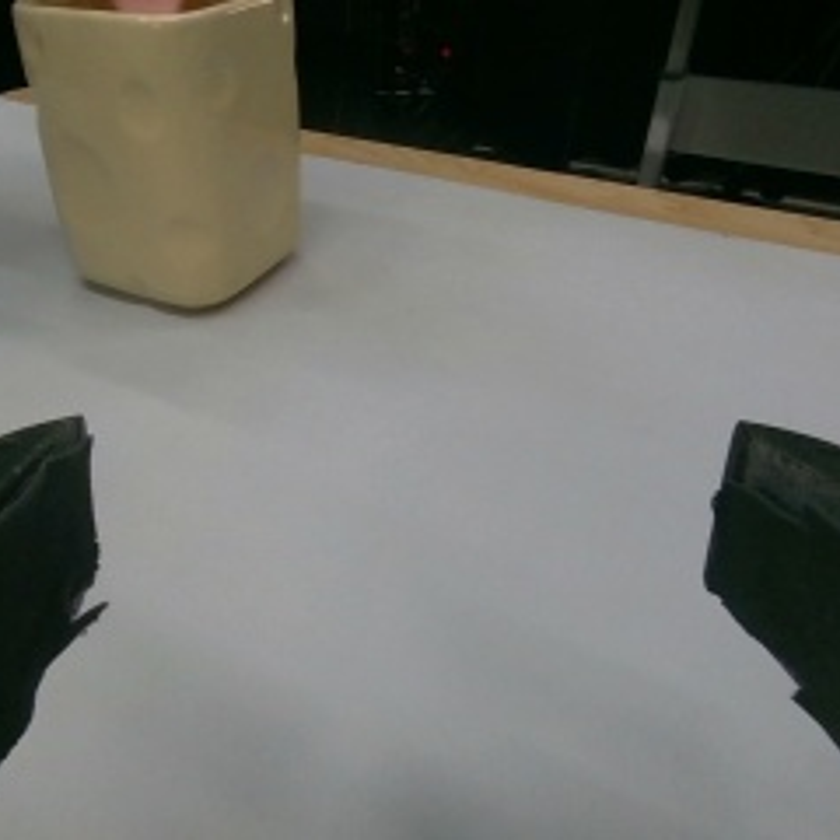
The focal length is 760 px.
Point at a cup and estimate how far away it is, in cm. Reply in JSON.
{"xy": [169, 96], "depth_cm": 25.2}
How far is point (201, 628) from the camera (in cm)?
18.8
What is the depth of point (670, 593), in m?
0.192
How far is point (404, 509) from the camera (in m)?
0.219
